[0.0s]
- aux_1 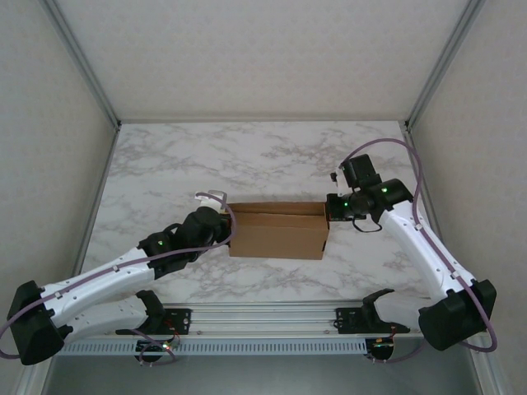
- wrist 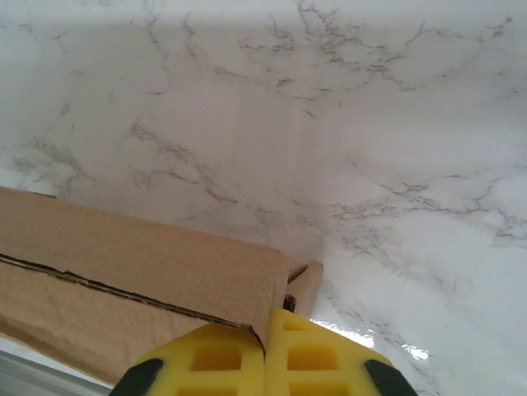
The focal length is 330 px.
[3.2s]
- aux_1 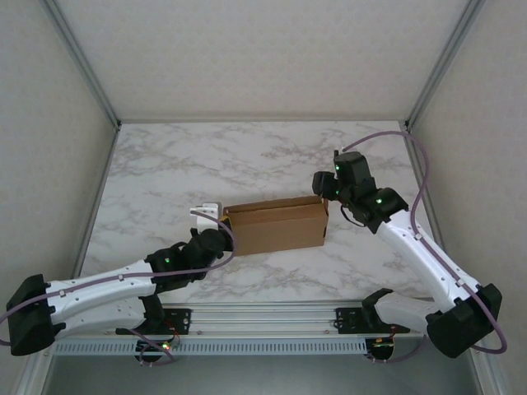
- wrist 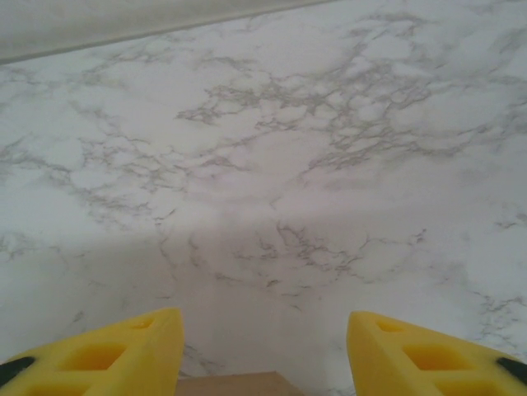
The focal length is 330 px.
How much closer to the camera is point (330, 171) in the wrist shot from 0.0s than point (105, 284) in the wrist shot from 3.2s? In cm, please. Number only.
11.4
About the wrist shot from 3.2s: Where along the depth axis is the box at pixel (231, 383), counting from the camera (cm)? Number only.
29.9
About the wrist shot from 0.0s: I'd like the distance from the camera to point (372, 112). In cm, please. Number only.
24.5
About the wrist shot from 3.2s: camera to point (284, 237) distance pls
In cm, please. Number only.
34.4
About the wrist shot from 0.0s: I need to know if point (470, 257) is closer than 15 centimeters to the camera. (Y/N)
N
